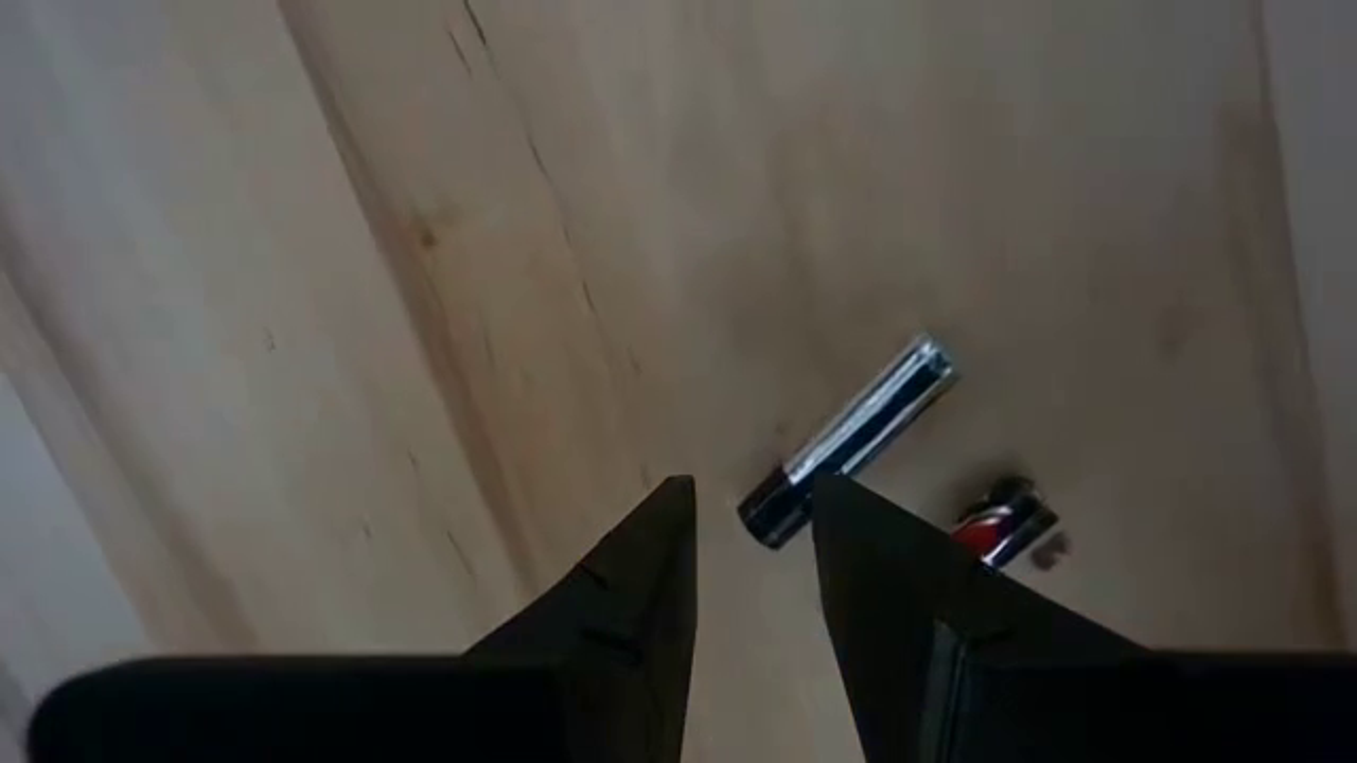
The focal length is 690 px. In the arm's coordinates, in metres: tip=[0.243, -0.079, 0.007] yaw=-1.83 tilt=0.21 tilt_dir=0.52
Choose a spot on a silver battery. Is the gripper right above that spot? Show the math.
Silver battery: at (851, 441)
Going straight down, the gripper lands at: (750, 483)
Gap right in the picture ≈ 0.017 m
Gap up in the picture ≈ 0.009 m
Picture right, in the arm's axes = (cos(yaw), sin(yaw)) = (cos(-1.83), sin(-1.83)) = (-0.256, -0.967)
Picture up, in the arm's axes = (-sin(yaw), cos(yaw)) = (0.967, -0.256)
Move = gap right × picture right + gap up × picture up = 0.017 × (-0.256, -0.967) + 0.009 × (0.967, -0.256) = (0.004, -0.019) m
Goal = tip + move = (0.243, -0.079) + (0.004, -0.019) = (0.247, -0.098) m
Distance to move = √(0.004² + (-0.019)²) = 0.019 m
Lined up (within 0.02 m)? 0.019 < 0.02, so yes
